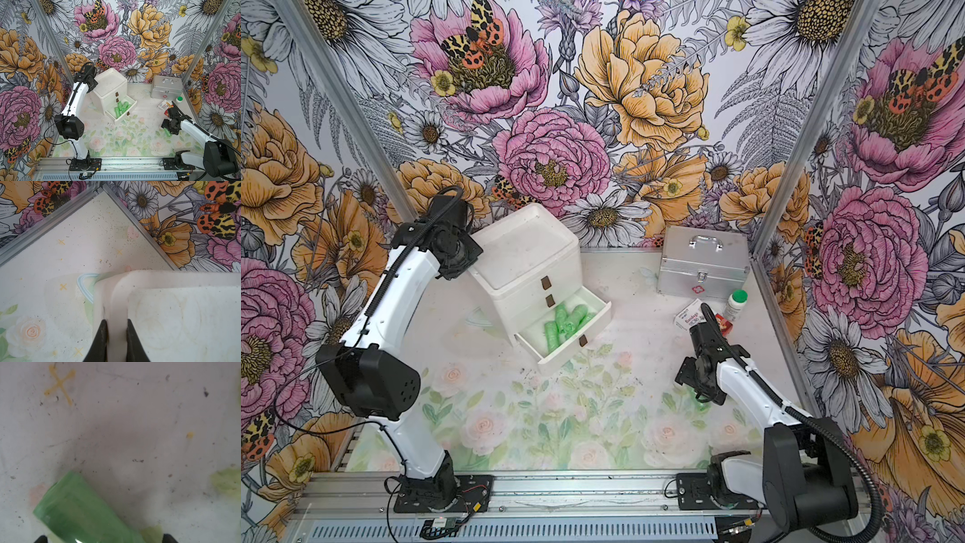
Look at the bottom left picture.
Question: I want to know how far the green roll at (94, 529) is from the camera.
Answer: Roughly 0.087 m.

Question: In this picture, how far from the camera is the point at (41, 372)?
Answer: Roughly 0.097 m.

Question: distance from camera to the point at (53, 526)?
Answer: Roughly 0.083 m.

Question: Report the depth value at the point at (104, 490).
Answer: Roughly 0.115 m.

